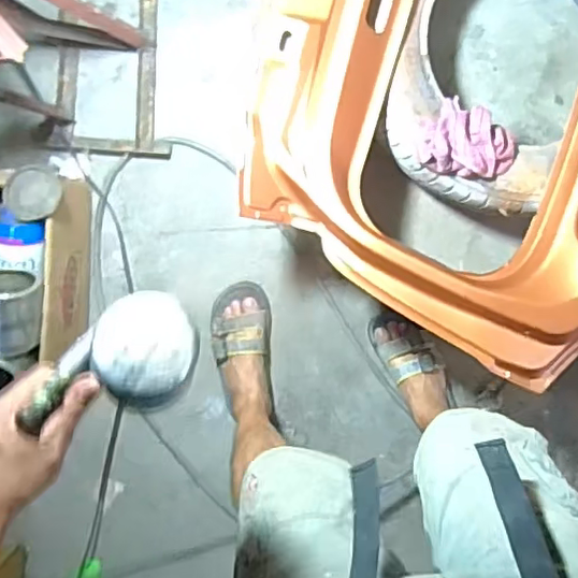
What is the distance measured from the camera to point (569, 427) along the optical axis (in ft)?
4.196

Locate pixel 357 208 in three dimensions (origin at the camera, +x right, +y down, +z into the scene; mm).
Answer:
(112, -132, 1004)

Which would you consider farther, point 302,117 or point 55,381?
point 302,117

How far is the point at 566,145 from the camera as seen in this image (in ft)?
3.266

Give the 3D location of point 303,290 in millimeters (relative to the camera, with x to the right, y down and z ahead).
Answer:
(35, -4, 1284)

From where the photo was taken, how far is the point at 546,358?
962 millimetres

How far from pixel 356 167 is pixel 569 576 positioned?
0.644 meters

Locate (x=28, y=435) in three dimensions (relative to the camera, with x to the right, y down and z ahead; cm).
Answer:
(-19.9, 10.9, 56.6)

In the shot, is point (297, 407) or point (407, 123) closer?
point (407, 123)

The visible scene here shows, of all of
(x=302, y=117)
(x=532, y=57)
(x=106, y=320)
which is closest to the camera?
(x=106, y=320)

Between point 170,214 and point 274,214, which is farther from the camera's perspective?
point 170,214

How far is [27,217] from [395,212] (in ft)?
2.154

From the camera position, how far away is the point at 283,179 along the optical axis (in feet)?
3.246

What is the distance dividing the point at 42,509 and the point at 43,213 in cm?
65.4

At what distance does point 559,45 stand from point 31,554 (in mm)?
1467

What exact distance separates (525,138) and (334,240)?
510 mm

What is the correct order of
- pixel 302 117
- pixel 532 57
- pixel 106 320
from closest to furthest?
1. pixel 106 320
2. pixel 302 117
3. pixel 532 57

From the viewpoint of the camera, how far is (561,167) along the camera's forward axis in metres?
1.002

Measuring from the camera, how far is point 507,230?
1181 millimetres

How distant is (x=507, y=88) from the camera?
1.200 meters

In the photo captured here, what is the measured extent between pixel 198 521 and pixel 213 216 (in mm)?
592

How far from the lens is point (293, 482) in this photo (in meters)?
0.786

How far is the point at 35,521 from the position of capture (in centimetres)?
143.4
